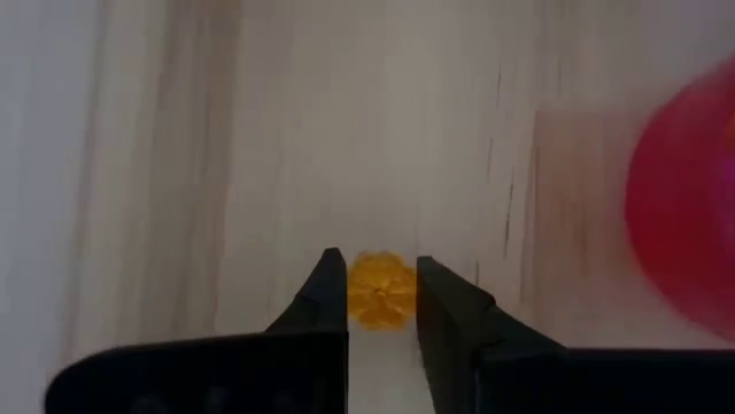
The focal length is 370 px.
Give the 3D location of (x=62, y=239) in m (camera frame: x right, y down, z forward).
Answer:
(-0.107, 0.010, 0.128)

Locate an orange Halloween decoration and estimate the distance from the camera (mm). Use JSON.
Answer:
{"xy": [379, 291], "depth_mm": 112}

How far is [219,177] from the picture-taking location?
13.1 centimetres

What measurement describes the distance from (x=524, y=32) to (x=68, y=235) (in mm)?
179

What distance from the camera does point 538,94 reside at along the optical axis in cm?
13.6

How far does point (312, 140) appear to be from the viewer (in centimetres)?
13.3

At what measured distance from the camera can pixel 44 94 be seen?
5.13 inches

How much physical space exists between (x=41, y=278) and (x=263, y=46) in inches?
4.40

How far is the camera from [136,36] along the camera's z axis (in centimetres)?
13.2

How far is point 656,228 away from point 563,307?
44 millimetres

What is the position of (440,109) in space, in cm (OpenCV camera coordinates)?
(2.5, -3.7, 13.5)

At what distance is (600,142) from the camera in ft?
0.445

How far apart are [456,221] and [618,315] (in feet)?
0.222

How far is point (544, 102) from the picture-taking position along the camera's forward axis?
0.136m

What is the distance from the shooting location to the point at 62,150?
129 mm
